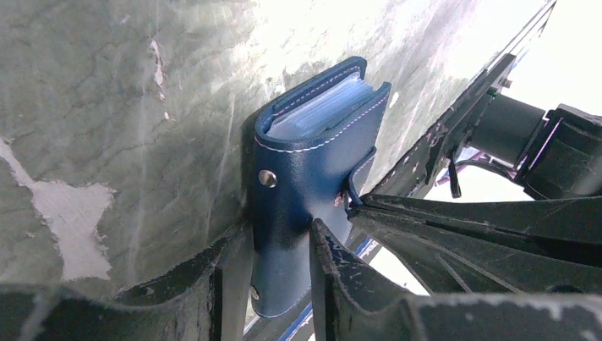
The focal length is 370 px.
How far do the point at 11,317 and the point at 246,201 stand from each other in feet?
0.37

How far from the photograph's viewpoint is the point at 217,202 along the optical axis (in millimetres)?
129

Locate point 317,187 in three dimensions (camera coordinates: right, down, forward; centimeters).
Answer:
(0.6, 0.6, 13.7)

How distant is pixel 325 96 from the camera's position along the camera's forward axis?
14.1cm

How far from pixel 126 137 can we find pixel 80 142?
11mm

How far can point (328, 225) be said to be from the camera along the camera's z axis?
167 millimetres

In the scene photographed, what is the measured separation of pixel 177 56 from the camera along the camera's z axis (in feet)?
0.29

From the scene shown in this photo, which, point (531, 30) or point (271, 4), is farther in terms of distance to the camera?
point (531, 30)

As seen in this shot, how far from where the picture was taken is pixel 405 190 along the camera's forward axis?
33.9cm

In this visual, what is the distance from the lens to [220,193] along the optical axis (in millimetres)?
128

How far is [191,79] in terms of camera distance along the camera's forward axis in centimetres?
9.5

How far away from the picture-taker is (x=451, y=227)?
14.0 cm

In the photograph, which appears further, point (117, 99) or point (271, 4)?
point (271, 4)

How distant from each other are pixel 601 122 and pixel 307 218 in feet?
1.10

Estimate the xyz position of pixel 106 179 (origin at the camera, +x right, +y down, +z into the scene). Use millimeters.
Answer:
(-48, 2, 89)

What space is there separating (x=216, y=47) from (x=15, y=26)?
0.04 meters

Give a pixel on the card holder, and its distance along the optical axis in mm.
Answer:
[309, 161], 123 mm
